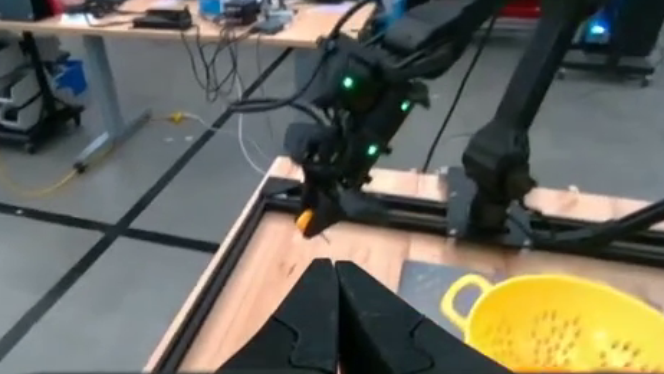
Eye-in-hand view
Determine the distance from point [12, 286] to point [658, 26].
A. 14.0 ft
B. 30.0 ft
A
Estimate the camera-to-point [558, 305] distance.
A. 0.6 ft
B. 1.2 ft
B
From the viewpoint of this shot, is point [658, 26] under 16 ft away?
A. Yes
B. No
A
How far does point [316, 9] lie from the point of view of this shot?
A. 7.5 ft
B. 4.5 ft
A
